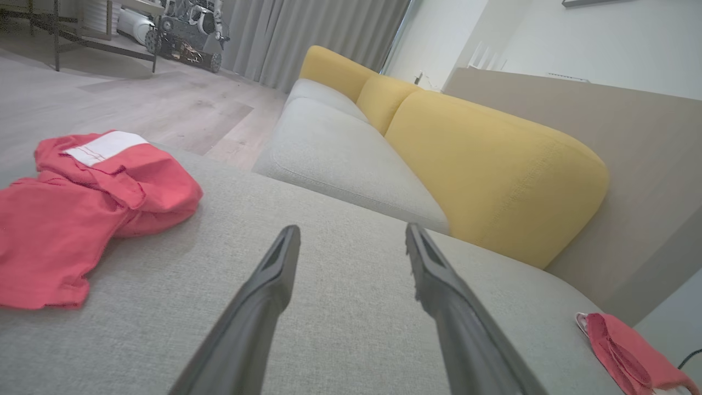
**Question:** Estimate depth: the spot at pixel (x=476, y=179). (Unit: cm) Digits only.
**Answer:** 80.2

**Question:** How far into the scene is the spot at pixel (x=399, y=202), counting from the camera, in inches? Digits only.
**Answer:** 28.2

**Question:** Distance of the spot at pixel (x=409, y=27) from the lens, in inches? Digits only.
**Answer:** 115.5

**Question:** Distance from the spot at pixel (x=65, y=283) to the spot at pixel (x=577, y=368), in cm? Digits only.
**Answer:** 54.8

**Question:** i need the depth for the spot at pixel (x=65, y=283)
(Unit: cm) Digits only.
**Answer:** 17.7

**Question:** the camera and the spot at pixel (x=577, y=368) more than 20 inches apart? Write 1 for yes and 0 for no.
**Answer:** 0

